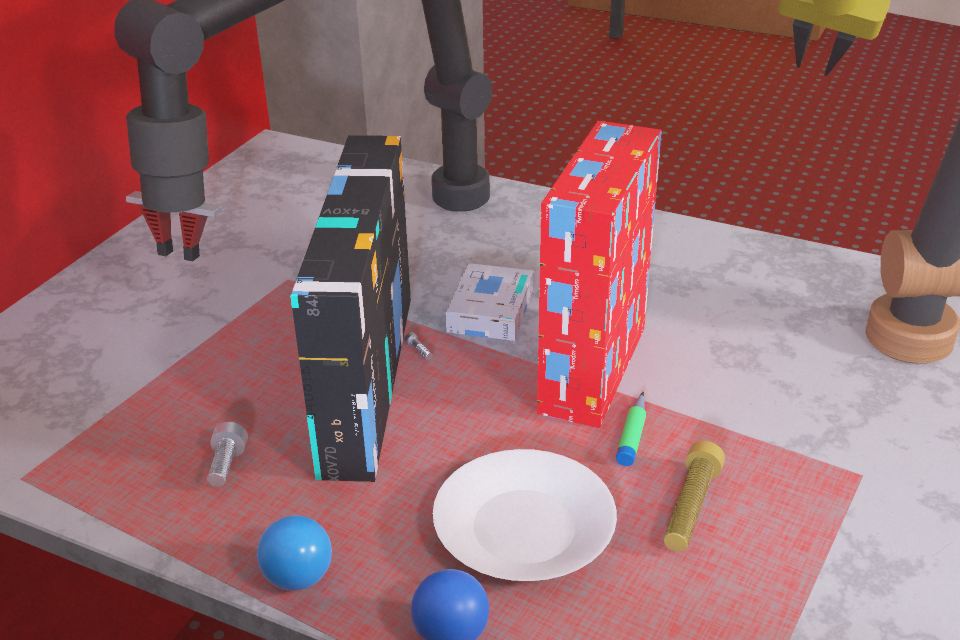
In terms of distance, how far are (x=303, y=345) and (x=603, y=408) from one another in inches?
11.42

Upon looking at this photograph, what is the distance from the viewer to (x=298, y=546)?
0.82 meters

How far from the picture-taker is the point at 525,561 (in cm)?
86.7

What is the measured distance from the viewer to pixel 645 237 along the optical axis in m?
1.03

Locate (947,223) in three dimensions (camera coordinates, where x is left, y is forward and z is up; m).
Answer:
(-0.417, 0.981, 0.086)

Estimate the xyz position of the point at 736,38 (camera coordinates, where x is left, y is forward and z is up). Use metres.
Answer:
(-0.831, 3.568, 0.912)

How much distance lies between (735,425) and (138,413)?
553mm

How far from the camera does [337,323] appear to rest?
2.801 feet

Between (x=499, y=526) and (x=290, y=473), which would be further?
(x=290, y=473)

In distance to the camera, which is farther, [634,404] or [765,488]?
[634,404]

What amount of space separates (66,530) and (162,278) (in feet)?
1.26

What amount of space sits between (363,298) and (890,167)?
2.29 m

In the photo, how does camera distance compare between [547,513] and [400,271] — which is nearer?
[547,513]

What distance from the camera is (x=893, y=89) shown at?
321.8 cm

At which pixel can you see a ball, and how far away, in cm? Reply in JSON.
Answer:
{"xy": [450, 606], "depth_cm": 77.1}

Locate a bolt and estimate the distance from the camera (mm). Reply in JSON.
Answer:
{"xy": [225, 450], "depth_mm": 953}

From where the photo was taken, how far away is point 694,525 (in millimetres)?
880

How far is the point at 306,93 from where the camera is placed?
85.57 inches

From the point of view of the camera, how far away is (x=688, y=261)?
1235mm
